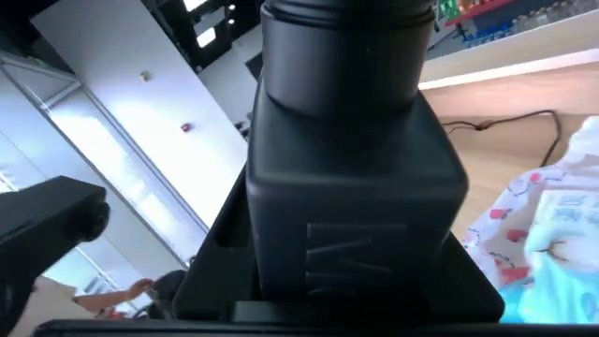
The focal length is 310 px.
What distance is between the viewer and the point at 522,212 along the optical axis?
0.346m

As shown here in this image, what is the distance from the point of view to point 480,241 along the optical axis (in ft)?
1.204
